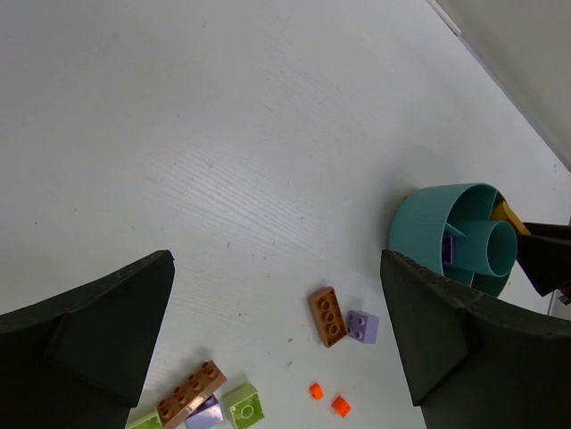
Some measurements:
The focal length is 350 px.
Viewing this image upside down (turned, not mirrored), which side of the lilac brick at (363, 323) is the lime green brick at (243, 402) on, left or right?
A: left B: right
B: right
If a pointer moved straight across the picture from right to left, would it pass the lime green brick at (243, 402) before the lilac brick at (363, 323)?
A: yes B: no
B: no
